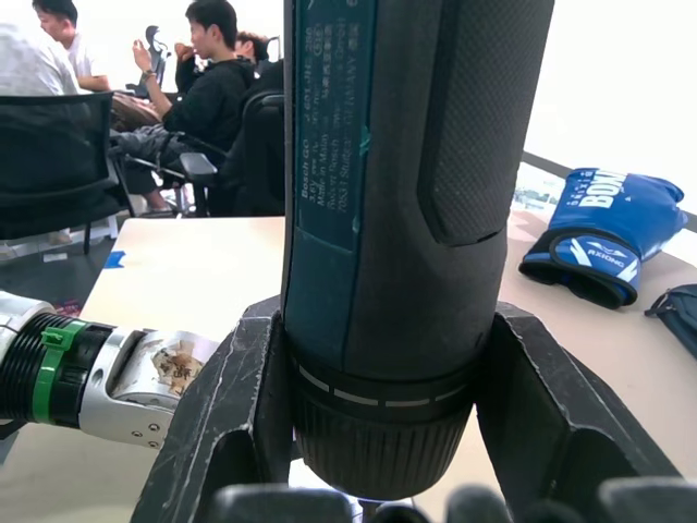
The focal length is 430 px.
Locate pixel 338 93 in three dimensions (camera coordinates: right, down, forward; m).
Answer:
(-0.002, -0.022, 0.056)

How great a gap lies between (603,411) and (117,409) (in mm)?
229

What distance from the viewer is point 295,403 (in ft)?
0.26

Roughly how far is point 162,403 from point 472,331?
20.2cm

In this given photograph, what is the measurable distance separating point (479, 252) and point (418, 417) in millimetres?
30

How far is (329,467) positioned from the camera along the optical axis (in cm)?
8.3

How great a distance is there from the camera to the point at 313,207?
0.203 feet

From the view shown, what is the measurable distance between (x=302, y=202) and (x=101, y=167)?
168.2cm

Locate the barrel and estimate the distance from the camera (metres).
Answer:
[393,218], 0.057 metres

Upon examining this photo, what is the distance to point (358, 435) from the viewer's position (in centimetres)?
7.4

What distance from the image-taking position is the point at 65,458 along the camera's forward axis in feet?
0.88

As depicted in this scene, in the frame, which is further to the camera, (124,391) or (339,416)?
(124,391)

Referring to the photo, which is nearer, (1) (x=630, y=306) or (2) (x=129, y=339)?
(2) (x=129, y=339)

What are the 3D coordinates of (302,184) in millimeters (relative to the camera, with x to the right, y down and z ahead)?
(-7, -11, 62)

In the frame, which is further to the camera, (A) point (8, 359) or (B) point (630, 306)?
(B) point (630, 306)

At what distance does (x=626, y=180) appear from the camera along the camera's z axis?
614 millimetres

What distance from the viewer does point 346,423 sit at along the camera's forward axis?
0.242 ft

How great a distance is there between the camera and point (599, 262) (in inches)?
19.72
